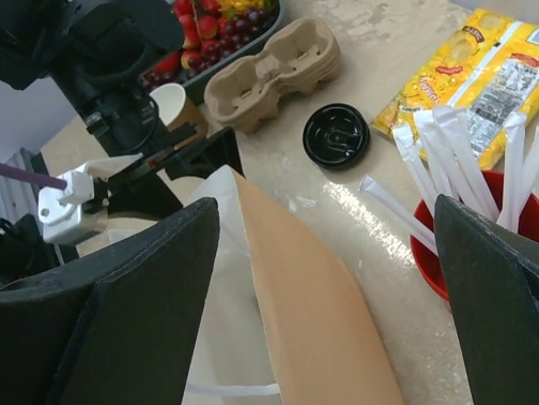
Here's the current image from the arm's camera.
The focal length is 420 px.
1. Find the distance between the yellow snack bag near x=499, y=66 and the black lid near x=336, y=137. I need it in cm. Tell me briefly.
From the yellow snack bag near x=499, y=66 to the black lid near x=336, y=137 it is 22.7 centimetres.
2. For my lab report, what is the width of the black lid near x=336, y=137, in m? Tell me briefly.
The black lid near x=336, y=137 has a width of 0.088 metres.
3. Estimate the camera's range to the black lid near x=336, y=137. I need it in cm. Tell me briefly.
In this image, the depth of the black lid near x=336, y=137 is roughly 57.5 centimetres.
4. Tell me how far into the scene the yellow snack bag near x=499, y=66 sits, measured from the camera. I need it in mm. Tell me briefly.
Along the camera's viewing axis, the yellow snack bag near x=499, y=66 is 522 millimetres out.
